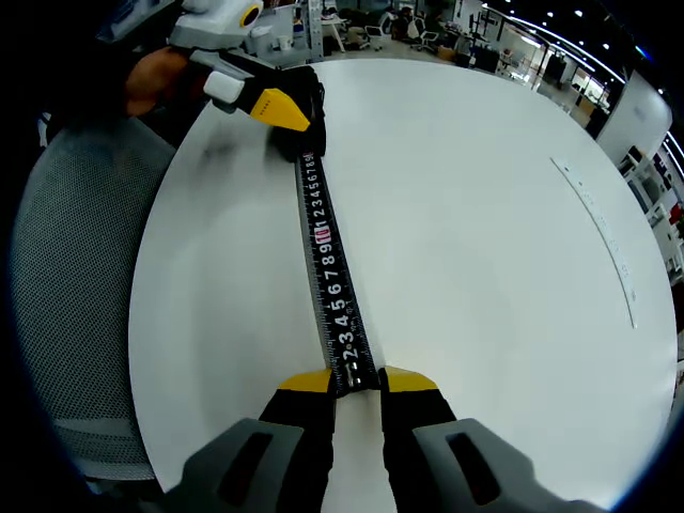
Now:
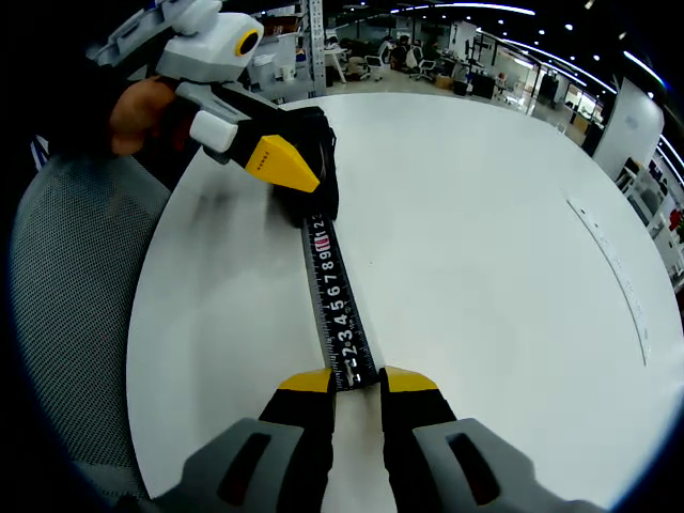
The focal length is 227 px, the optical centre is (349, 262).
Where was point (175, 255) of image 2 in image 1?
[182, 197]
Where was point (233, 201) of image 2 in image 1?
[235, 150]
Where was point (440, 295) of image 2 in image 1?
[413, 214]
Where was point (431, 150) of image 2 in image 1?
[416, 106]
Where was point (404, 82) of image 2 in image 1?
[405, 52]
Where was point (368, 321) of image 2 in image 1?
[348, 231]
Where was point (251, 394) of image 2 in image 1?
[244, 298]
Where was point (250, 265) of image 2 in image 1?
[249, 195]
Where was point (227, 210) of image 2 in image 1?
[229, 156]
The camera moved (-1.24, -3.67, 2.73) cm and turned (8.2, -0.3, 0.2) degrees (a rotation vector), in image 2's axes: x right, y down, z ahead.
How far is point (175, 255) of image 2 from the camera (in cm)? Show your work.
Same point in image 1: (182, 197)
Lens distortion: too large to triangulate
Estimated depth ≈ 17.9 cm
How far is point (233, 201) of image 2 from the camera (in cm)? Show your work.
Same point in image 1: (235, 150)
Lens distortion: too large to triangulate
Estimated depth ≈ 21.7 cm
